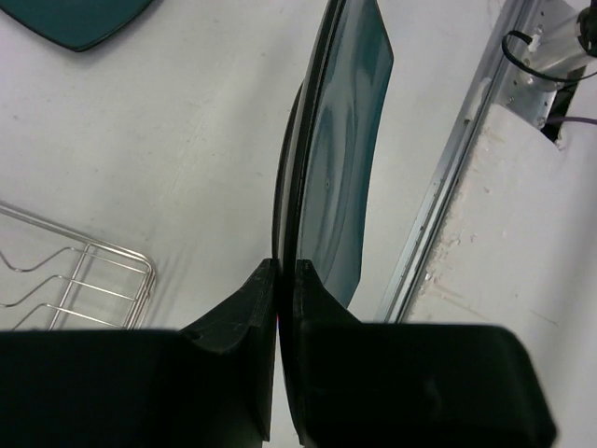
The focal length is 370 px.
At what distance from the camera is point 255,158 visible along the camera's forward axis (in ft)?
1.40

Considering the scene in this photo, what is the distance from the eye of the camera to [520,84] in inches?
20.27

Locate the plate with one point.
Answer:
[340, 159]

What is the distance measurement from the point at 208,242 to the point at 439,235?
29.8 centimetres

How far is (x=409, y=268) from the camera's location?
1.559 feet

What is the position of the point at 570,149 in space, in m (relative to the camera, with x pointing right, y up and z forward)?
(0.407, 0.119, 0.544)

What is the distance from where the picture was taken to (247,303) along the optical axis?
0.10 m

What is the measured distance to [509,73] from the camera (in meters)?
0.51

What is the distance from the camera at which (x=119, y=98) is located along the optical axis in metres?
0.39

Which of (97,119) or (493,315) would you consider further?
(493,315)

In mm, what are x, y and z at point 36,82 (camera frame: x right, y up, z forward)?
(-272, 150, 370)

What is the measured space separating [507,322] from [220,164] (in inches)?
17.50

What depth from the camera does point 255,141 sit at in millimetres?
427

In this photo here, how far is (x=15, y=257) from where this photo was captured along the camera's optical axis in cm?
36.2

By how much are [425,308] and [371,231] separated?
125 millimetres

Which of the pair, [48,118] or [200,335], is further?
[48,118]

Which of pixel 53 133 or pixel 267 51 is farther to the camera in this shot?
pixel 267 51

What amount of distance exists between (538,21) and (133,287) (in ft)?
2.16
